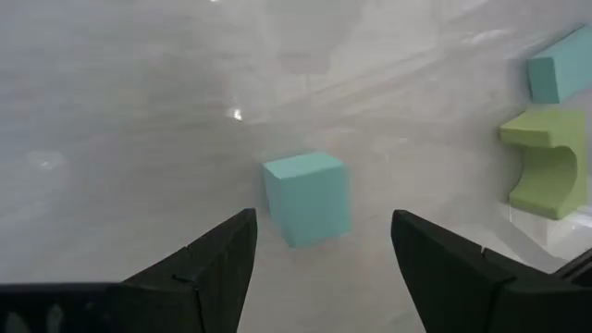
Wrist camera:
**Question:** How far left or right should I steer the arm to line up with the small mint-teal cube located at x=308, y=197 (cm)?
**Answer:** left: 0.6 cm

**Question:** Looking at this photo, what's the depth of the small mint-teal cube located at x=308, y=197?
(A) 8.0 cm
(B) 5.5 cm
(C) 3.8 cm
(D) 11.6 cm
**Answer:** (D)

